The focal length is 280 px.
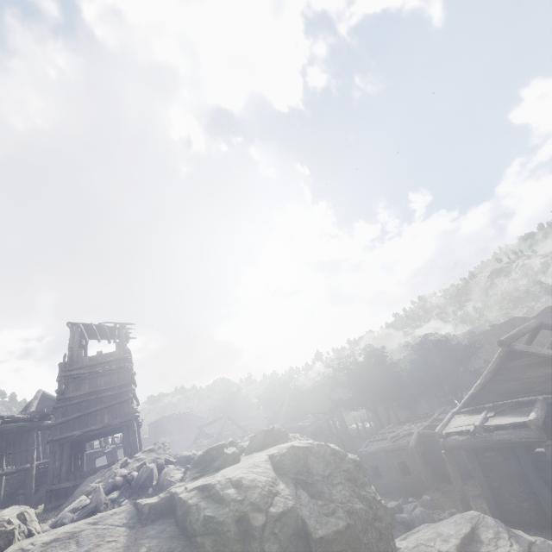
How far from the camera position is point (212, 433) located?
2095 inches

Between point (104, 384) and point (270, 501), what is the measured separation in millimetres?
13276

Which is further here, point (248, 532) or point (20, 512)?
point (20, 512)

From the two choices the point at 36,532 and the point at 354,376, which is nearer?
the point at 36,532

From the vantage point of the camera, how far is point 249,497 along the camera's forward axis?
5898 mm

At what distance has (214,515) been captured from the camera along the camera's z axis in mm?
5648

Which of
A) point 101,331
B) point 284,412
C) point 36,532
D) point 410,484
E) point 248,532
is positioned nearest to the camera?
point 248,532

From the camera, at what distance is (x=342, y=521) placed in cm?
638

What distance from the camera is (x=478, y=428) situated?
1302cm

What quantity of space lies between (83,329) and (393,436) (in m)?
24.7

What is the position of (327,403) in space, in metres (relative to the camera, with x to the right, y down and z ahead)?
(9.38, 23.25, 50.44)

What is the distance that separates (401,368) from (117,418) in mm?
35841

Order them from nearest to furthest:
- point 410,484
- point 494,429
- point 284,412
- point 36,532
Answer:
point 36,532 → point 494,429 → point 410,484 → point 284,412

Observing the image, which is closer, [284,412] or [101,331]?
[101,331]

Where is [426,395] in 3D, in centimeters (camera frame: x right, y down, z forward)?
(2304, 1829, 4225)

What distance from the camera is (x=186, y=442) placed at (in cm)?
5834

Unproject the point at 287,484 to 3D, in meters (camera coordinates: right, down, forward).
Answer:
(0.29, 5.22, 6.92)

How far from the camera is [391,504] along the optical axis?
1548 cm

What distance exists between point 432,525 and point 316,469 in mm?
8839

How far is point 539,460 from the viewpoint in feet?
41.8

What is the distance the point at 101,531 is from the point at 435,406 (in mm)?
48847

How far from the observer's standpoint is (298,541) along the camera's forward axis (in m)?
5.84

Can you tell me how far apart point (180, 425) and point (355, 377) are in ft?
165
